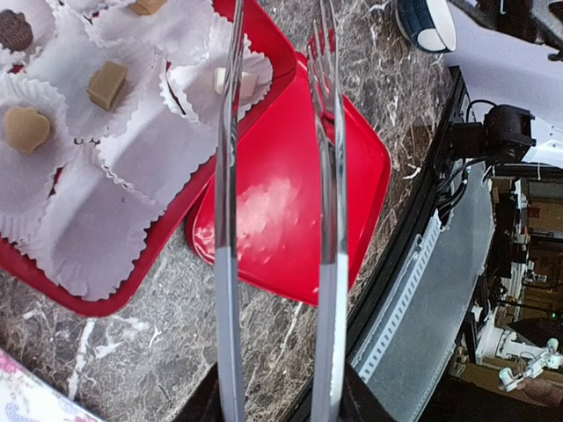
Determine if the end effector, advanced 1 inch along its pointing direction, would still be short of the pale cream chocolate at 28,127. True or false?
true
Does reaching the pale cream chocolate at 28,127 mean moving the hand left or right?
left
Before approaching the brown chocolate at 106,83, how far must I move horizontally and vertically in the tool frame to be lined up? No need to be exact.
9 centimeters left, then 10 centimeters up
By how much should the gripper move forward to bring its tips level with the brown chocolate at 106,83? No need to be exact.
approximately 9 centimeters
